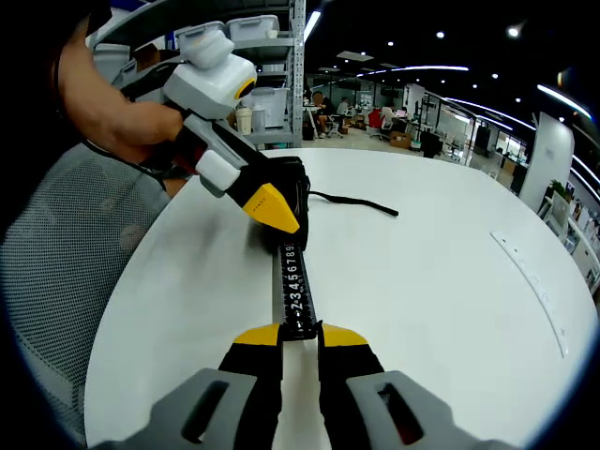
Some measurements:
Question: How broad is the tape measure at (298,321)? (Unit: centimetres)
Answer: 2.2 centimetres

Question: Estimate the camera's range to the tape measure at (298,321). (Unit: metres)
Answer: 0.121 metres

